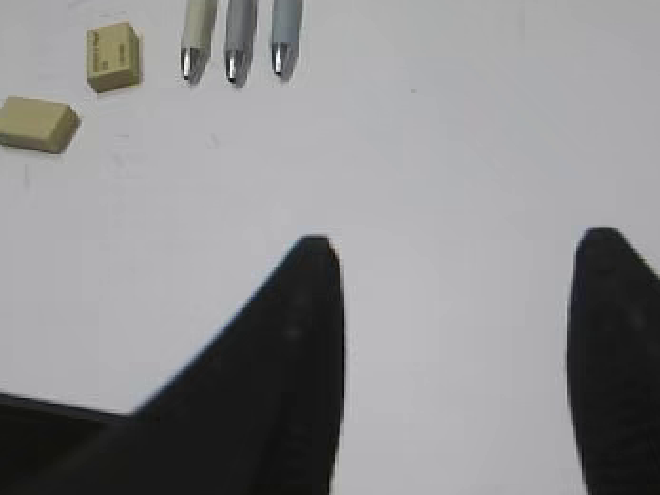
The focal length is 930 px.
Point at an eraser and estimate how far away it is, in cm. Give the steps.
Pixel: (111, 54)
Edges: (87, 58), (139, 55)
Size in the image = sqrt((139 - 87)^2 + (58 - 55)^2) = 52 px
Actual size ≈ 2.3 cm
Distance = focal length * actual size / size in the image = 930 * 2.3 / 52 = 41.1 cm
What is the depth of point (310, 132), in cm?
41.3
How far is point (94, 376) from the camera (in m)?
0.356
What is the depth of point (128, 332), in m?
0.365
